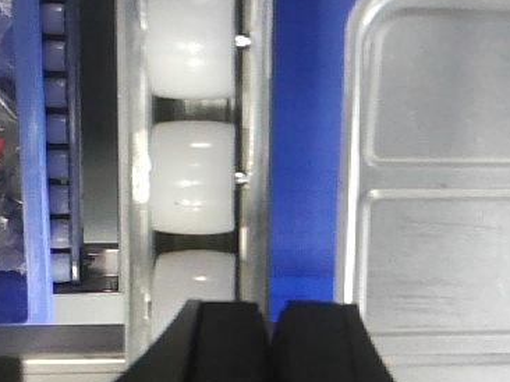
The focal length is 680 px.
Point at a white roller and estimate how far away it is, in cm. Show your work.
Pixel: (191, 13)
Edges: (147, 39), (234, 39)
Apparent span = 234 − 147 = 87 px
Real span ≈ 2.2 cm
Distance from the camera = focal length × real span ÷ apparent span = 680 × 2.2 ÷ 87 = 17.2 cm
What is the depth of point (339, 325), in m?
0.104
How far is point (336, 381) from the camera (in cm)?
8.8
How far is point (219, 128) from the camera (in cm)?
18.7
